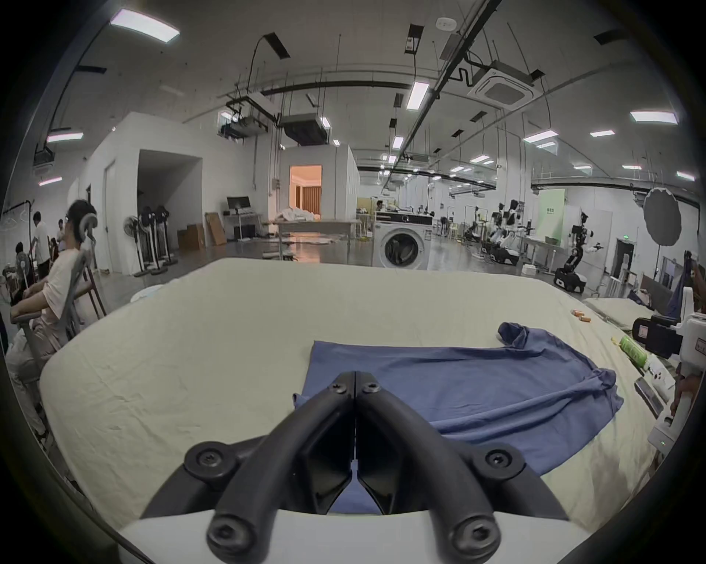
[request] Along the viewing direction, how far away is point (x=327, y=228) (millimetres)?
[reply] roughly 2020 millimetres
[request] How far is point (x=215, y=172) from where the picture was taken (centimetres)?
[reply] roughly 428.1 centimetres
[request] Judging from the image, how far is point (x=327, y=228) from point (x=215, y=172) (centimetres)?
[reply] roughly 478.2 centimetres
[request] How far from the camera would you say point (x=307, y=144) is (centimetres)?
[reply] roughly 584.6 centimetres
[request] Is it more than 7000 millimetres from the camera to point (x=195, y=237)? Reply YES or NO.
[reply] NO
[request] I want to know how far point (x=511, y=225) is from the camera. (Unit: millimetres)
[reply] roughly 3861 millimetres
